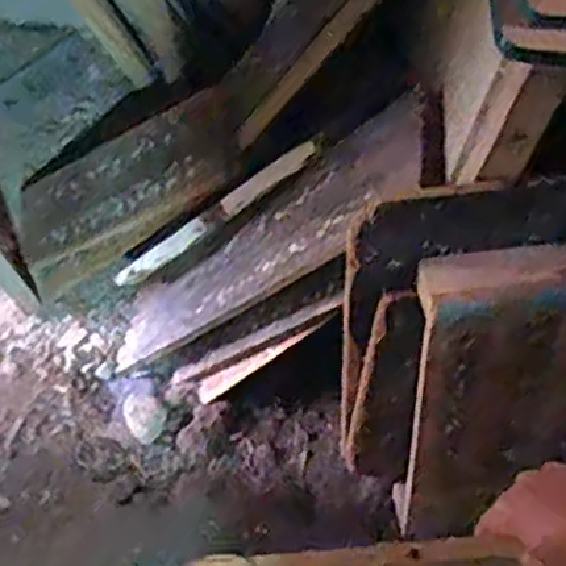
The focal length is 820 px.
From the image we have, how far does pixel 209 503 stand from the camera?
131.9 cm

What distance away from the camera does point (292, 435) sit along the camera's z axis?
52.81 inches

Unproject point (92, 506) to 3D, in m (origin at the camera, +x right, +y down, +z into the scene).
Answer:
(-0.306, 0.358, 1.348)

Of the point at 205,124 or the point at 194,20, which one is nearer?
the point at 205,124

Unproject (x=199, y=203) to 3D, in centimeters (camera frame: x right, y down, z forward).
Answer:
(-13.9, -13.3, 136.8)

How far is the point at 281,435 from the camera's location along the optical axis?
4.416 ft

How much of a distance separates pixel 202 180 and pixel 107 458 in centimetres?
49.0

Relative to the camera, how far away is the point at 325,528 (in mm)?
1287

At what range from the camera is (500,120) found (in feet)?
2.66

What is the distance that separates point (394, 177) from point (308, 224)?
0.516ft

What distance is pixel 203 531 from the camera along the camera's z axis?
51.23 inches

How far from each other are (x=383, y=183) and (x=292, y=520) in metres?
0.58

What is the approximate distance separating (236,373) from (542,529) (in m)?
0.79

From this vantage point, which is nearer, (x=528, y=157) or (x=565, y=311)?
(x=528, y=157)

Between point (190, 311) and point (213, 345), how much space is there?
7.1 cm

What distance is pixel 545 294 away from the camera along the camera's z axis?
928 millimetres

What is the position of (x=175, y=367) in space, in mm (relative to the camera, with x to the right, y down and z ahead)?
(-184, 145, 1423)

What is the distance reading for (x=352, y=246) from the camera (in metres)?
0.90

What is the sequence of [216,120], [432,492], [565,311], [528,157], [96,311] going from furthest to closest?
[96,311]
[216,120]
[432,492]
[565,311]
[528,157]

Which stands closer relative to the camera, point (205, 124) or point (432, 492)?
point (432, 492)

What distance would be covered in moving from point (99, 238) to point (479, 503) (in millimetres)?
772

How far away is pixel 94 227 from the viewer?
145.9 centimetres

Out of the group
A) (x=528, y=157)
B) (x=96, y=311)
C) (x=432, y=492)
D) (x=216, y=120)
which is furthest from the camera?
(x=96, y=311)
